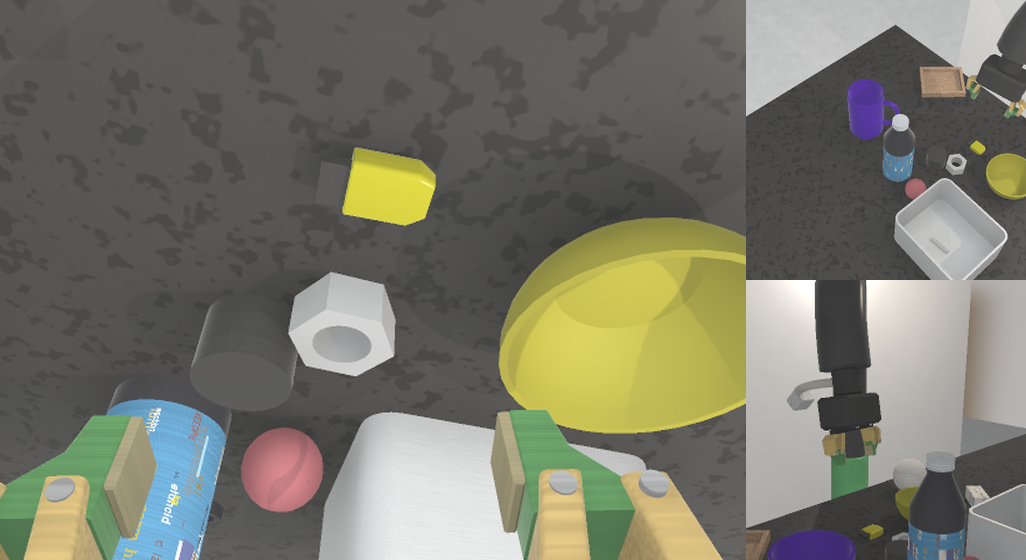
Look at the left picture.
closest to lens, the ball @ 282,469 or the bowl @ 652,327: bowl
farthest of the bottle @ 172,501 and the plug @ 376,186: bottle
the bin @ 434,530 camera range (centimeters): 29.8
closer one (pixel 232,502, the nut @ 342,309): nut @ 342,309
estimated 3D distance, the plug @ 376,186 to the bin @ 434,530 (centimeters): 16.9
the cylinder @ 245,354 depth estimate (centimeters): 25.5
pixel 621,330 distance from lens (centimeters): 27.2
